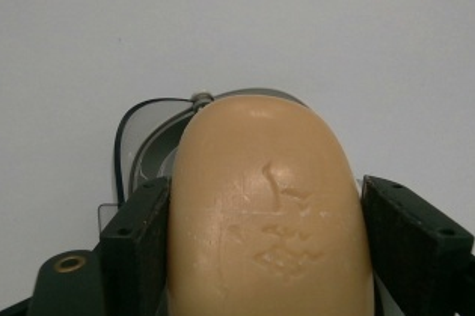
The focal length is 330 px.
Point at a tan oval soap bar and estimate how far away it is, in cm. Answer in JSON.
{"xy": [270, 267], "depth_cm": 7.8}
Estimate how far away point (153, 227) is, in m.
0.077
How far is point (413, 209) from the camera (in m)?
0.078
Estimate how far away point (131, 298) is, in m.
0.070
